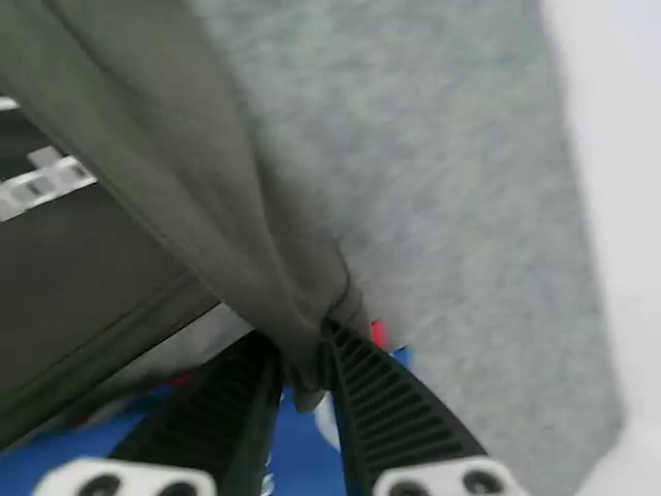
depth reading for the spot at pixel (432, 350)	32 centimetres
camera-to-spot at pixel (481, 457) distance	8 centimetres
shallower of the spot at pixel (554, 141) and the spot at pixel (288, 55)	the spot at pixel (288, 55)
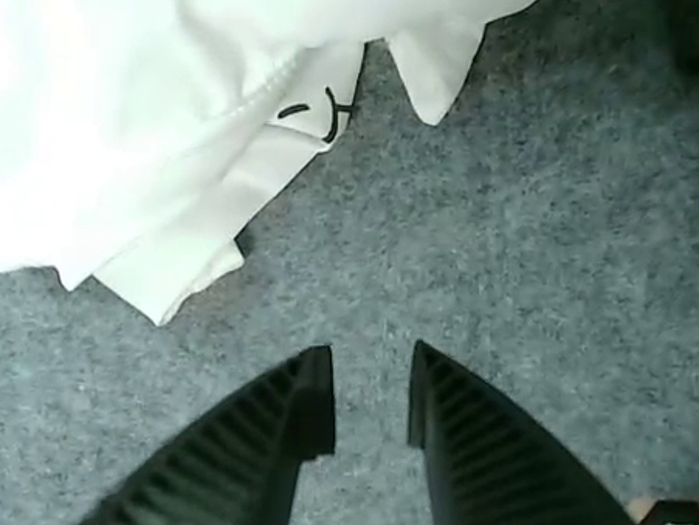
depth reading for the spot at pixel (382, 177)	23 centimetres
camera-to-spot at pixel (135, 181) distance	21 centimetres
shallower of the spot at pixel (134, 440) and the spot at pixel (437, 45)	the spot at pixel (437, 45)
